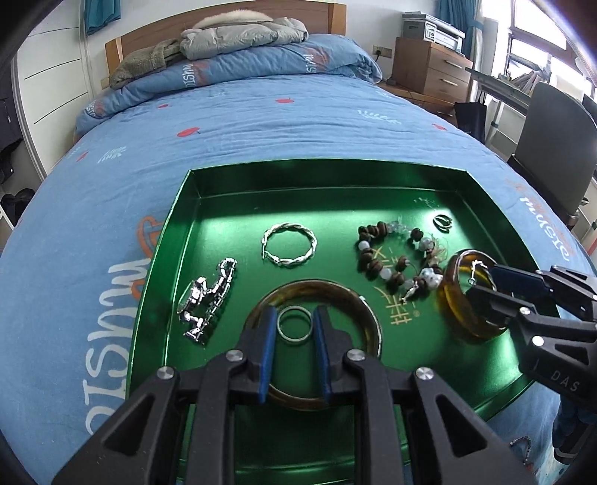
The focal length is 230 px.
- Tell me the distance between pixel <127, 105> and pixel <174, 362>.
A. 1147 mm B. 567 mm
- A. 1147 mm
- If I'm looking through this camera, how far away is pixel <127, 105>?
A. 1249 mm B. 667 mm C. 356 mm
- B. 667 mm
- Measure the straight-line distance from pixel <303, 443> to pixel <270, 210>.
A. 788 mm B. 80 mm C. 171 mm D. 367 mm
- C. 171 mm
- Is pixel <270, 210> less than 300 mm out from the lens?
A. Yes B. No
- A. Yes
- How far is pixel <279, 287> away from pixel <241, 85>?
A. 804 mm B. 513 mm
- A. 804 mm
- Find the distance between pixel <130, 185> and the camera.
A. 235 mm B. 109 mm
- A. 235 mm
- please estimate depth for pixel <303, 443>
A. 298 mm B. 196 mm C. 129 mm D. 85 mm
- D. 85 mm
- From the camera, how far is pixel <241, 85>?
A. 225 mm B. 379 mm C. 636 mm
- C. 636 mm
